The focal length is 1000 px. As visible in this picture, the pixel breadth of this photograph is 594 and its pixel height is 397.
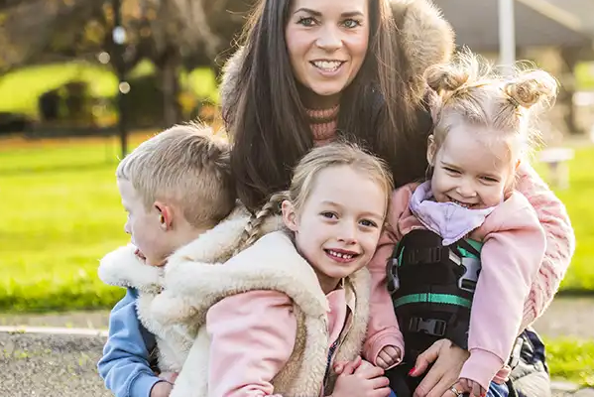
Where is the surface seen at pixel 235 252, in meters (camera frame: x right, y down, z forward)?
(-0.17, 0.15, 2.79)

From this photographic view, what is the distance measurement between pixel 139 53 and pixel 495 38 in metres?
10.7

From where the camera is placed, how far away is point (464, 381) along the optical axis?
264 cm

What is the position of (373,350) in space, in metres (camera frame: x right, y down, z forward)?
(0.21, 0.42, 2.75)

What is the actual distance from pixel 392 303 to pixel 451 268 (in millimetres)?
212

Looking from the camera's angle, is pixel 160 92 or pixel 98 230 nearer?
pixel 98 230

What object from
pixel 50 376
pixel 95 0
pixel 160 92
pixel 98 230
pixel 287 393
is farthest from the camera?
pixel 160 92

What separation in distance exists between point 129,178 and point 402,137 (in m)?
0.84

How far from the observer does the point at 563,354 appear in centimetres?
596

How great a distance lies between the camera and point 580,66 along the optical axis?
61.6 m

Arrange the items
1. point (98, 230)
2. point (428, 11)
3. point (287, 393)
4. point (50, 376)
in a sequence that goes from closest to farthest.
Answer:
point (287, 393) < point (428, 11) < point (50, 376) < point (98, 230)

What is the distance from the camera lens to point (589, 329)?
7226mm

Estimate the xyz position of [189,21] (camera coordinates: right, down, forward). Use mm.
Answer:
(-2999, -4957, 28036)

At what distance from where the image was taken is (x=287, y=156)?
3082 mm

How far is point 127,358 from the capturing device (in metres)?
2.97

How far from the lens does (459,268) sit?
274 cm

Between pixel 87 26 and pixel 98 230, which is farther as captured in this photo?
pixel 87 26

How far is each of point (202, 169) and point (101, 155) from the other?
2298 cm

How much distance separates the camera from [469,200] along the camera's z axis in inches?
110

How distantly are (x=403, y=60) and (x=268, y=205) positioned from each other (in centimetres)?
73

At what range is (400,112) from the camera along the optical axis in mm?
3097

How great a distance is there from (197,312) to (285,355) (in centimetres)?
28

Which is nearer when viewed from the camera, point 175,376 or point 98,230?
point 175,376
